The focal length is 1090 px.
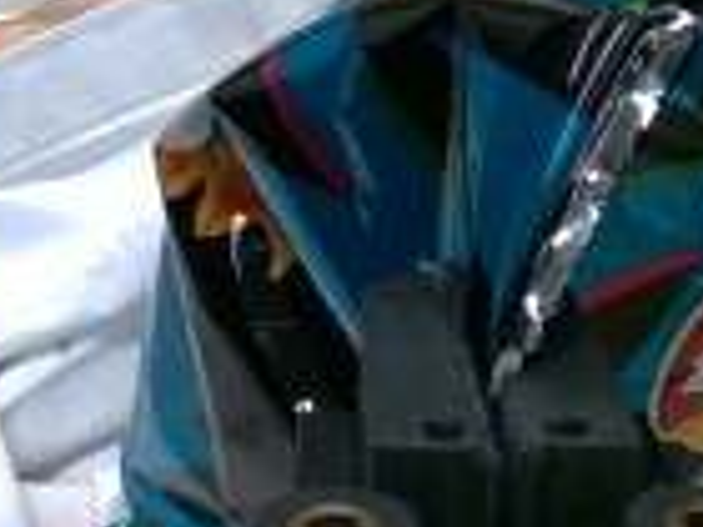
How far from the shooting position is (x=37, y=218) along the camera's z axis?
29.1cm

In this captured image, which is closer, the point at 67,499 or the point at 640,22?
the point at 640,22

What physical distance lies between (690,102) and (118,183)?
219 mm

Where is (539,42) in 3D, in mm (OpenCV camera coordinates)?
(17, -20, 102)

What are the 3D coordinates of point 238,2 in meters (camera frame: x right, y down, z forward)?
(-0.031, -0.072, 0.301)

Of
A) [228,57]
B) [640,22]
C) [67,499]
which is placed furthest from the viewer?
[228,57]

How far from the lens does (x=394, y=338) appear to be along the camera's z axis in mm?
97

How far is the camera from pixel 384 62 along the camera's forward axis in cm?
11.7

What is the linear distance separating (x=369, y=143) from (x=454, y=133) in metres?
0.01

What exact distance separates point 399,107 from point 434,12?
1.1 cm

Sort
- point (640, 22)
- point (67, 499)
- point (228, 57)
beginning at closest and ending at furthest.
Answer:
1. point (640, 22)
2. point (67, 499)
3. point (228, 57)

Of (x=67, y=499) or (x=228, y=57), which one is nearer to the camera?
(x=67, y=499)

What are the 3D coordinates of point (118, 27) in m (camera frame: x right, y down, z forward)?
(-0.063, -0.063, 0.294)

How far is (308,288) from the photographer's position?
139mm

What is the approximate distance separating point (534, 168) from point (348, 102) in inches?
1.08

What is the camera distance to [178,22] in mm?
299

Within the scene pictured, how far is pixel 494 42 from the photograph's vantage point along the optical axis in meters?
0.11

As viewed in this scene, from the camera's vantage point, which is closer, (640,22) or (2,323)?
(640,22)

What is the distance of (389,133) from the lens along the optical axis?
4.73 inches

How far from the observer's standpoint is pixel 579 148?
3.88 inches

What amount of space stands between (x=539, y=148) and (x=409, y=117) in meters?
0.02

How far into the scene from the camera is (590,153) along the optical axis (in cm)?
9.8
